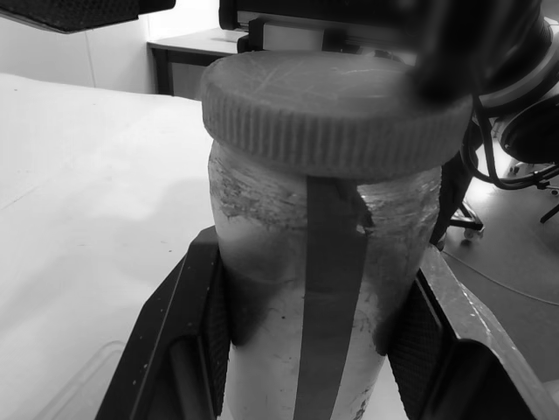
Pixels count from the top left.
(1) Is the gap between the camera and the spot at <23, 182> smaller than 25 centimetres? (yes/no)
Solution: No.
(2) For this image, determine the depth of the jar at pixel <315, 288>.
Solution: Approximately 6.0 centimetres.
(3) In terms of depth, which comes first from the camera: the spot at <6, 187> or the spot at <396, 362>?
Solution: The spot at <396, 362>.
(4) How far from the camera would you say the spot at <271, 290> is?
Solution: Approximately 6.3 centimetres.
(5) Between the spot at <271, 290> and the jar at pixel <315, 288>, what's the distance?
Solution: Approximately 0.8 centimetres.
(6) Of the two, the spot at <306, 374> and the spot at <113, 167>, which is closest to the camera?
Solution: The spot at <306, 374>.
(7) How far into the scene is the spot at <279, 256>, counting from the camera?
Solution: Approximately 5.9 centimetres.
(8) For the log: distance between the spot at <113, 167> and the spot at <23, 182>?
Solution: Approximately 9.3 centimetres.
